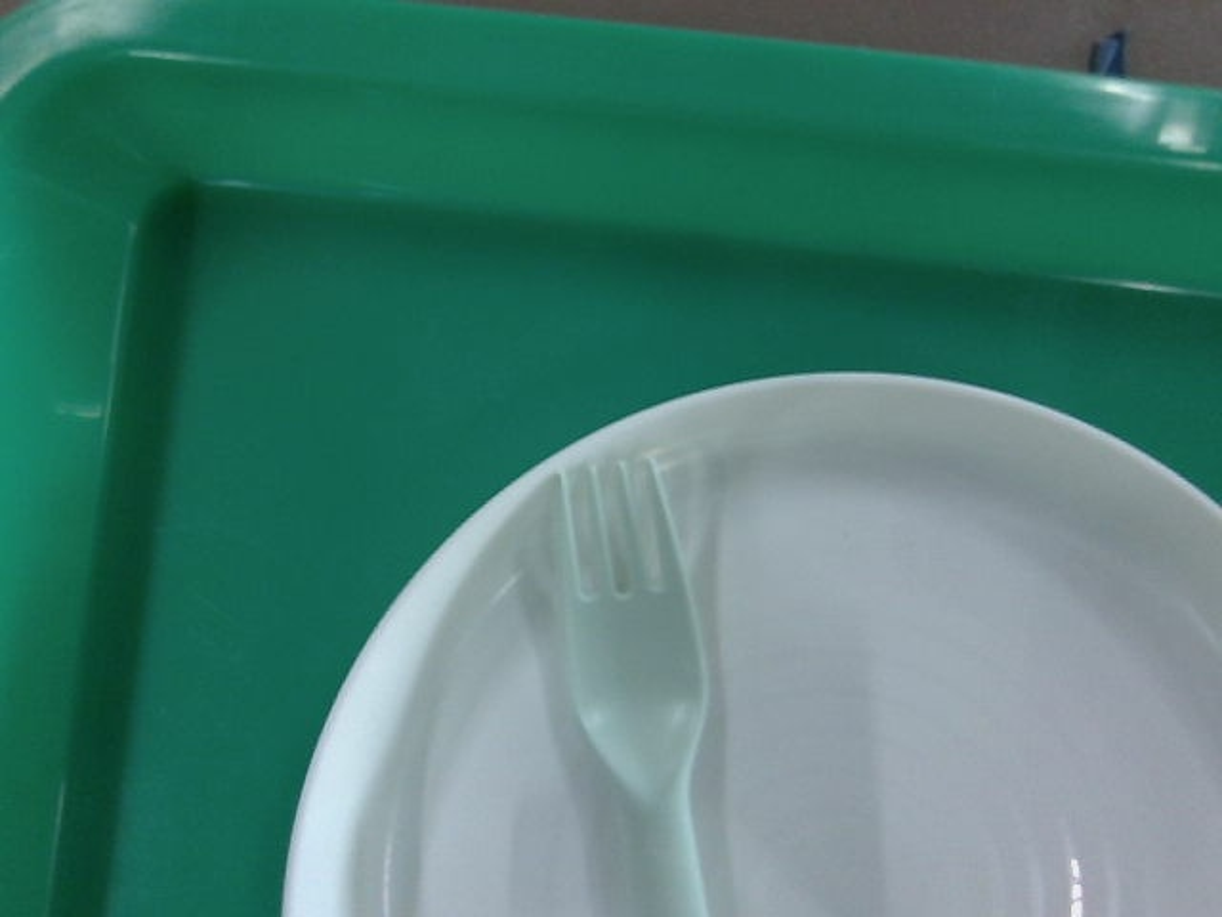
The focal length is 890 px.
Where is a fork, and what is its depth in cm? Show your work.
Pixel: (638, 673)
Edge pixels: (574, 702), (706, 681)
Size in pixels = √((706 - 574)² + (702 - 681)²) = 134 px
Actual size ≈ 2.4 cm
Depth = focal length × actual size / size in pixels = 890 × 2.4 / 134 = 15.9 cm
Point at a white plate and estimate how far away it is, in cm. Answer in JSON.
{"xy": [961, 593], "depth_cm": 15.8}
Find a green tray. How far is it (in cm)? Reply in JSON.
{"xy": [340, 258], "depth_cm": 16.6}
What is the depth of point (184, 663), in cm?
16.4
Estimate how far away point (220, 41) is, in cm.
13.8
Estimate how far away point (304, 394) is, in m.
0.17
